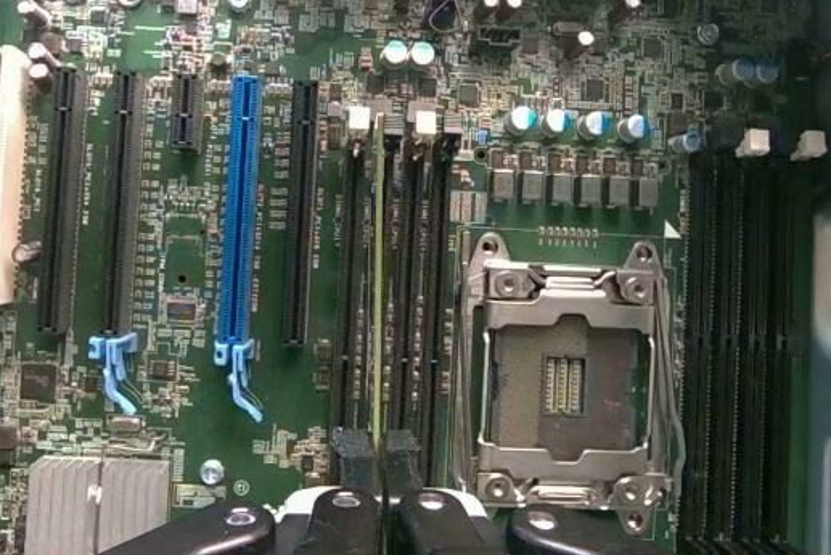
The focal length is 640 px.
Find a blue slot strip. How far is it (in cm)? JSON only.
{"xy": [233, 346], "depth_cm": 21.1}
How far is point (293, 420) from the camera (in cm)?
22.1
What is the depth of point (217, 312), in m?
0.217
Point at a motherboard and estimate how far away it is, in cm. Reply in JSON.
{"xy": [458, 209], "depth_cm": 22.6}
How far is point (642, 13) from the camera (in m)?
0.232
